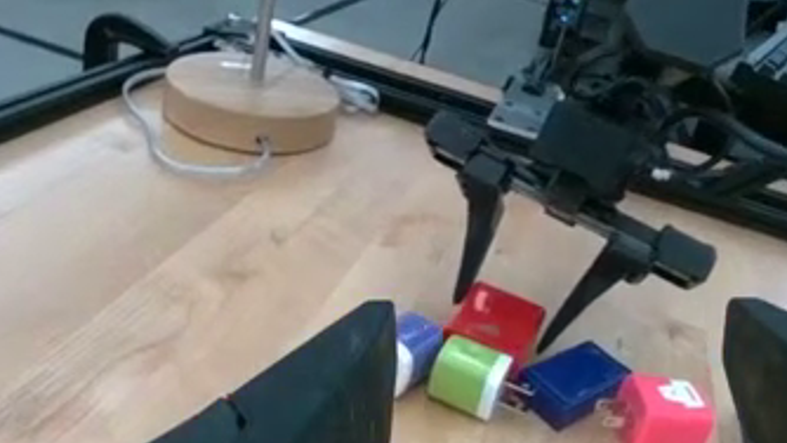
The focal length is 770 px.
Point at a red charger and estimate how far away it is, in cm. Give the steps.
Location: (665, 415)
Opposite edges: (618, 417), (715, 417)
Size in the image = 715 - 618 = 97 px
Actual size ~ 4.8 cm
Depth = focal length * actual size / size in the image = 770 * 4.8 / 97 = 38.1 cm
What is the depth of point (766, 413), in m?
0.093
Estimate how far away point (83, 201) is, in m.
0.470
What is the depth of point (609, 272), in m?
0.429
